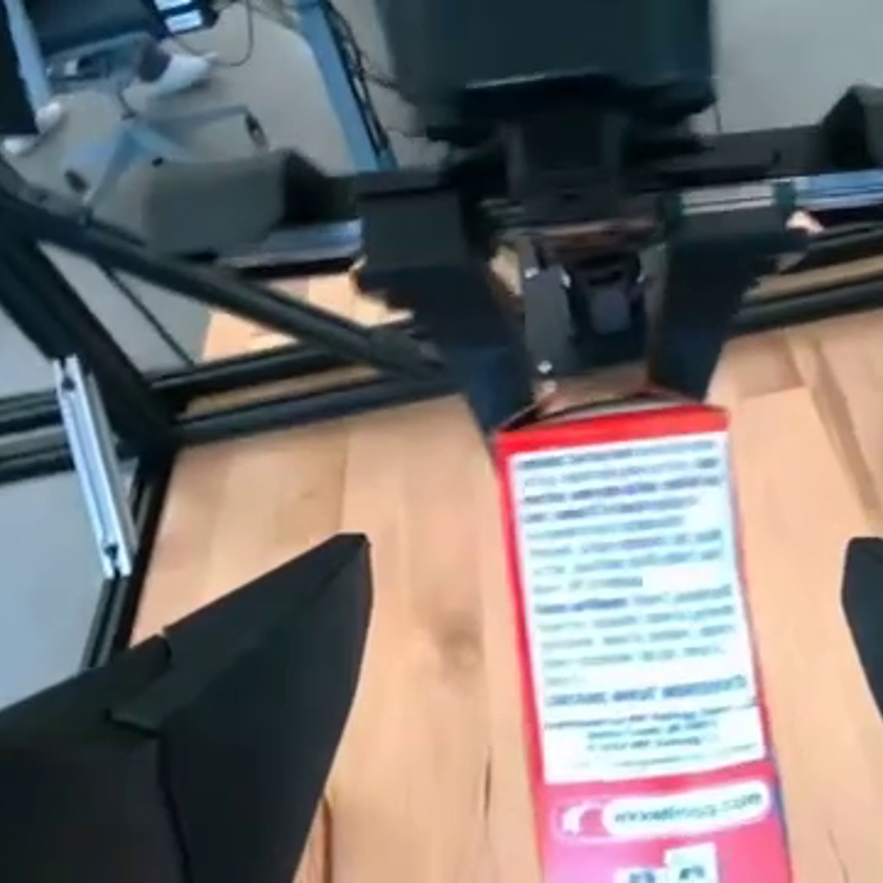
the red carton @ <651, 751> distance from fingertips (mm) = 36
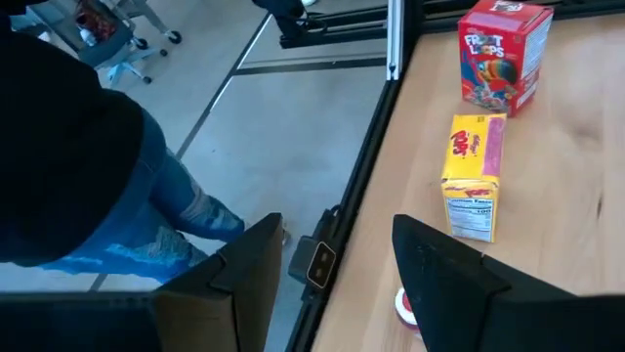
the red carton @ <504, 25> distance from fingertips (mm) = 317
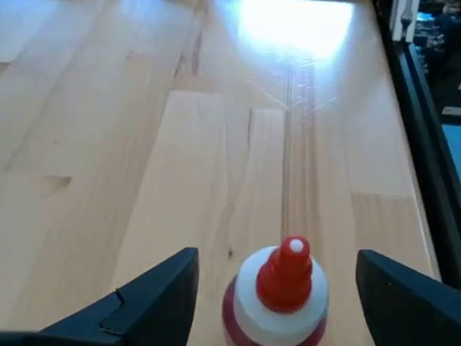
the smooth plastic red-capped bottle @ <276, 298> distance from fingertips (mm) = 16
